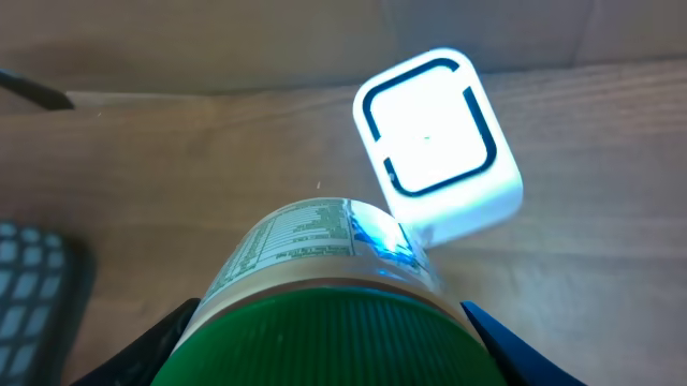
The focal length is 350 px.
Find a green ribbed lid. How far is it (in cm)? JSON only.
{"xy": [320, 336], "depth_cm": 5.5}
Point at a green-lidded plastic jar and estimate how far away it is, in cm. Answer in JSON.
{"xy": [330, 315], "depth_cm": 5.8}
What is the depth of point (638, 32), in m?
0.250
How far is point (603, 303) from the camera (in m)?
0.236
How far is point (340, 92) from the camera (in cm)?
36.9
